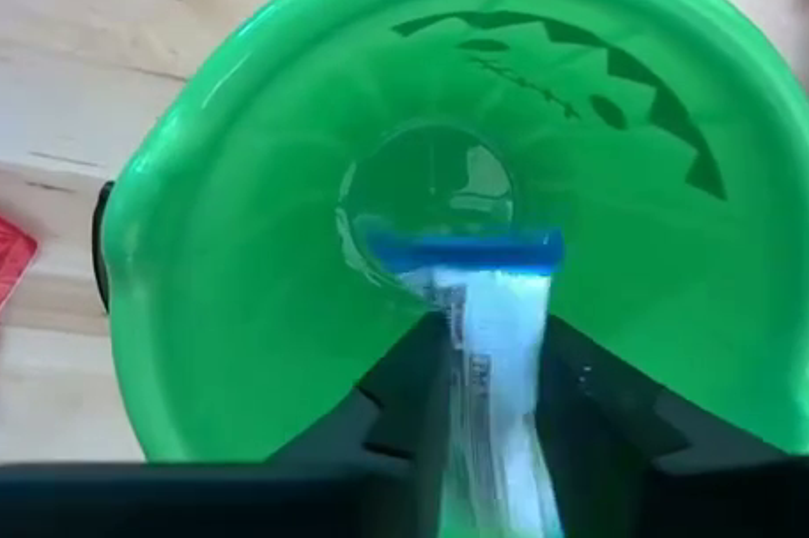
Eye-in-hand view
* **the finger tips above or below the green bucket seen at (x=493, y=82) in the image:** below
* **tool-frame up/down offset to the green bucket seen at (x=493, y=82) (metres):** up 0.040
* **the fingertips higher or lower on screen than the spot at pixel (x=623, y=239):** lower
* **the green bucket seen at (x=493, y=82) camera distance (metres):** 0.182
